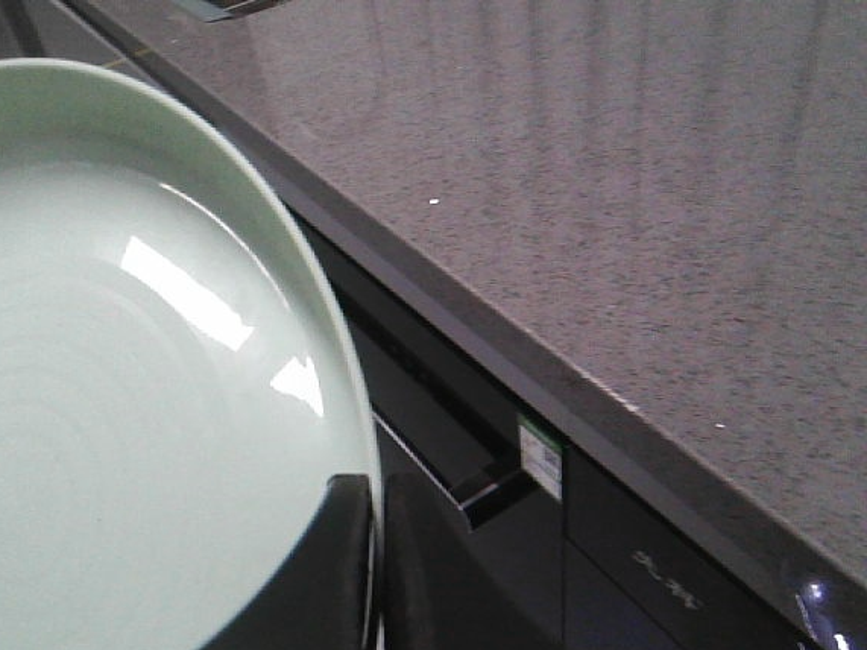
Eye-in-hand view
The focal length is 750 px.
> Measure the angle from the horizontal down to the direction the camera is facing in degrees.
40
